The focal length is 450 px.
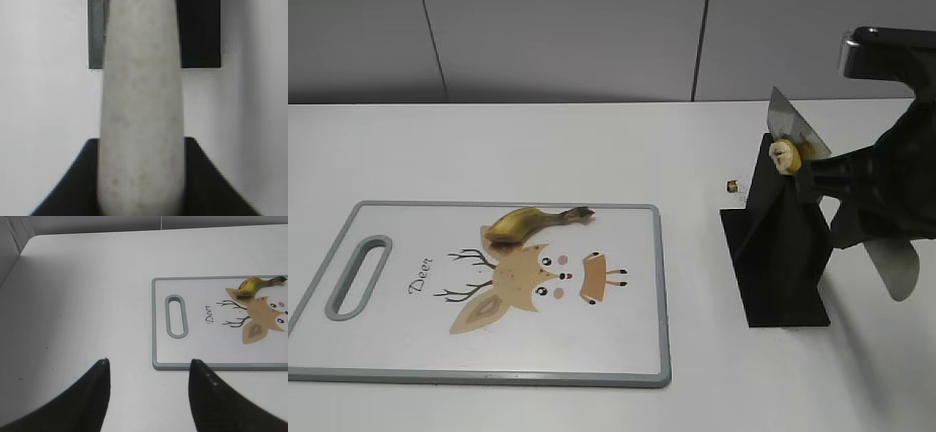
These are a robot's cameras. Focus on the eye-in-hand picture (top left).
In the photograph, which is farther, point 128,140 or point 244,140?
point 244,140

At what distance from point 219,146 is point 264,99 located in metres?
0.041

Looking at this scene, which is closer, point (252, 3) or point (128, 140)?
point (128, 140)

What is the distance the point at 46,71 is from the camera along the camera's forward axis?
0.288m

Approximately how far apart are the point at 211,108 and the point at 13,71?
130 mm

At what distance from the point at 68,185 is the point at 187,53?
0.640 feet

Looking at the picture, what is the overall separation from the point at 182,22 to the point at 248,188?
0.114 metres

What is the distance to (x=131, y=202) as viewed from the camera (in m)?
0.089

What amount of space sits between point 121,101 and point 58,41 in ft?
0.661

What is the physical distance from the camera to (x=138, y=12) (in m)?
0.098

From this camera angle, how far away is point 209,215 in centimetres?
7.9

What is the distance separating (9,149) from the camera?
0.297 meters

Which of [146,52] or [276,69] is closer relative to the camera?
[146,52]

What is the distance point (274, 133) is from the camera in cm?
28.5

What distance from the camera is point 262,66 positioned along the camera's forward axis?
279 mm

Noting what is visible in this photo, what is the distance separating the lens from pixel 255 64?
280mm

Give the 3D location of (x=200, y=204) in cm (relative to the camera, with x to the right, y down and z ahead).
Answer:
(1.1, 1.8, 8.4)

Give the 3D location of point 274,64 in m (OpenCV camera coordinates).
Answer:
(0.082, -0.027, 0.279)

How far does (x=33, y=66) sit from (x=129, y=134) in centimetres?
21.0

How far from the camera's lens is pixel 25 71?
289 mm

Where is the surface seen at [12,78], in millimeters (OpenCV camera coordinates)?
(-85, -19, 290)
